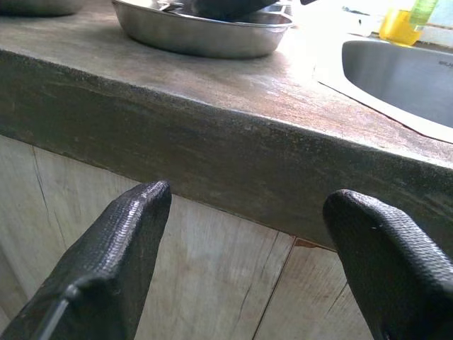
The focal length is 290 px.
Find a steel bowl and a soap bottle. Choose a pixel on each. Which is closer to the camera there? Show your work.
Steel bowl: at (175, 32), depth ≈ 23.0 cm
Soap bottle: at (405, 21), depth ≈ 51.1 cm
Depths: 23.0 < 51.1
Closer to the camera: steel bowl
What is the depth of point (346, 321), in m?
0.26
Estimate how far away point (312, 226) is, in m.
0.19
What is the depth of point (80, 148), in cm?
22.0
